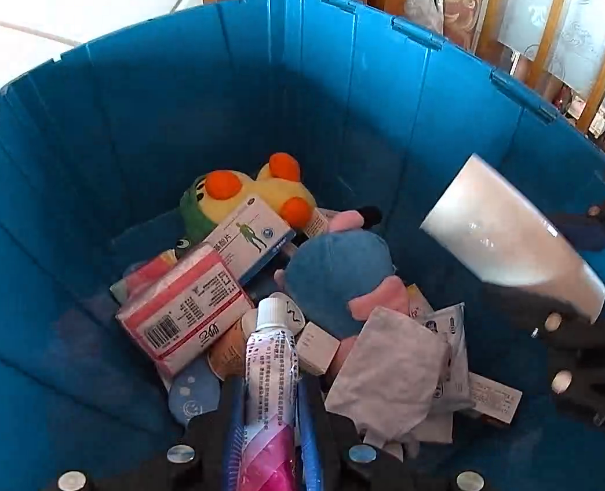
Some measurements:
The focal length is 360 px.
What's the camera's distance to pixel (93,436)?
14.8 cm

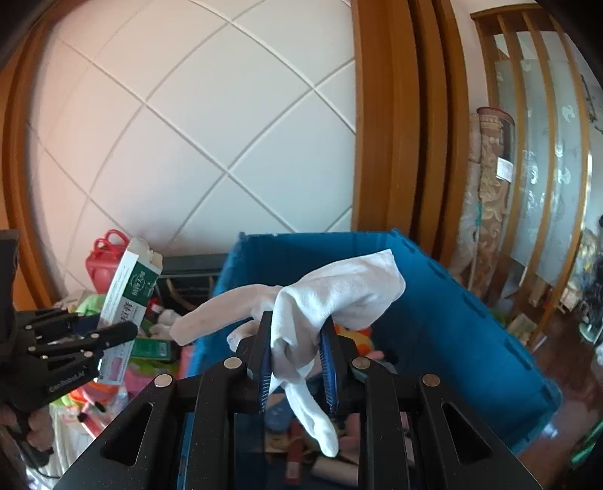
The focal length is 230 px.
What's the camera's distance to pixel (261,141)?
69.7 cm

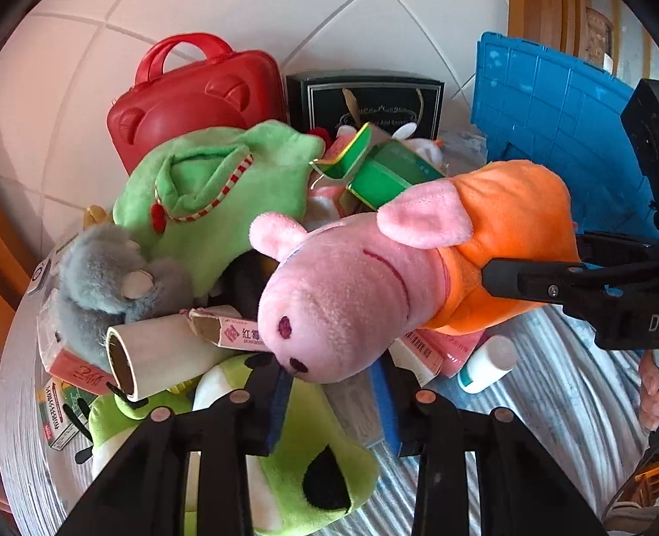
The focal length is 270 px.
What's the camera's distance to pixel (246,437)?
6.3 cm

